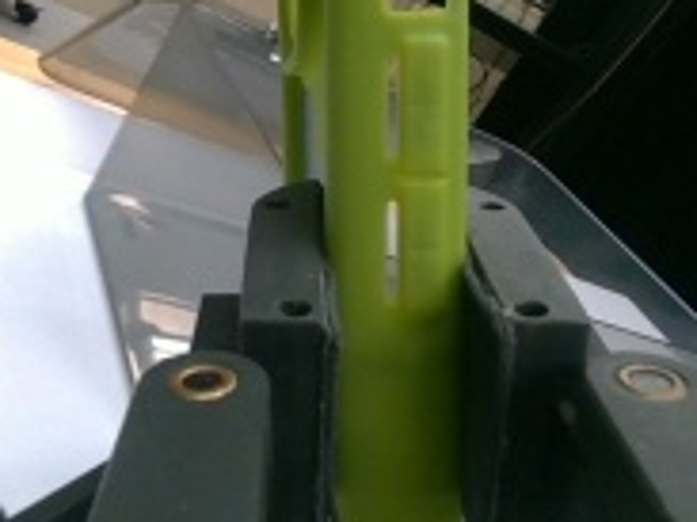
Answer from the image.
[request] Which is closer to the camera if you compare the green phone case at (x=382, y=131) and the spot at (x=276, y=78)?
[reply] the green phone case at (x=382, y=131)
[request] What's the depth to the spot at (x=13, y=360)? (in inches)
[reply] 10.0 inches
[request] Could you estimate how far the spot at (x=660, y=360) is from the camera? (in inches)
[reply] 3.1 inches
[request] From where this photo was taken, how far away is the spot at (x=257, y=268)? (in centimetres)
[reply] 8.7 centimetres
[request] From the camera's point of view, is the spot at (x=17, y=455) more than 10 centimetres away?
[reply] yes
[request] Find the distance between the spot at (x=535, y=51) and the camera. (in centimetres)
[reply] 146.1 centimetres
